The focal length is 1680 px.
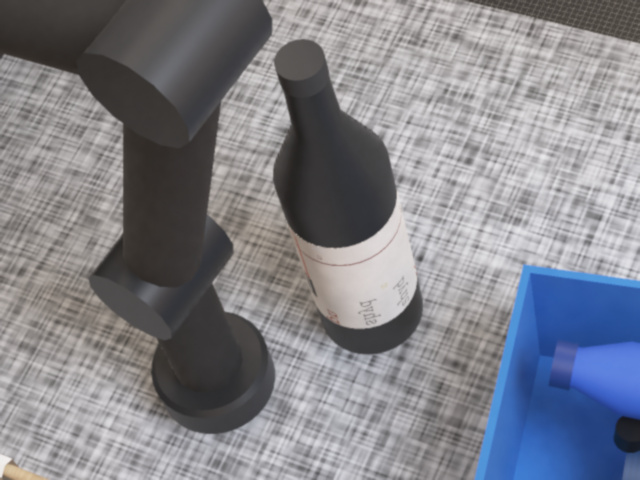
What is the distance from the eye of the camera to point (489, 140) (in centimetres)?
129.0

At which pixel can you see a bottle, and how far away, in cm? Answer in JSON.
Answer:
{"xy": [343, 212], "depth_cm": 105.2}

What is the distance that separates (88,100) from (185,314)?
36.6 cm

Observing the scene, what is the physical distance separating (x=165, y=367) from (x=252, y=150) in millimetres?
214

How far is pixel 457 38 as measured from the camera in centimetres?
134.6

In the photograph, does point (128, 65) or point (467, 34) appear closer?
point (128, 65)

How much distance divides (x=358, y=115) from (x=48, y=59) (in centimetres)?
52.2

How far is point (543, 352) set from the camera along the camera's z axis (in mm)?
1180

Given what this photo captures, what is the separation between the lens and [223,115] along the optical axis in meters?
1.345

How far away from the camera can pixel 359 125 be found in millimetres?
1051

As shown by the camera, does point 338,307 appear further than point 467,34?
No

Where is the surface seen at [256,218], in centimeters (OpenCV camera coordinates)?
(-4.9, -1.6, 128.9)

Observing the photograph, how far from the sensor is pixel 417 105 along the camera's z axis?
1.318 m

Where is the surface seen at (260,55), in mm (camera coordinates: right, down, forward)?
(-49, -150, 1371)

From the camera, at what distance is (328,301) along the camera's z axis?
1157 mm

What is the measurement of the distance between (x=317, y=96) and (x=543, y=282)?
213 millimetres

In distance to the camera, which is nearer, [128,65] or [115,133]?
[128,65]

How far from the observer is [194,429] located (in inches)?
47.01
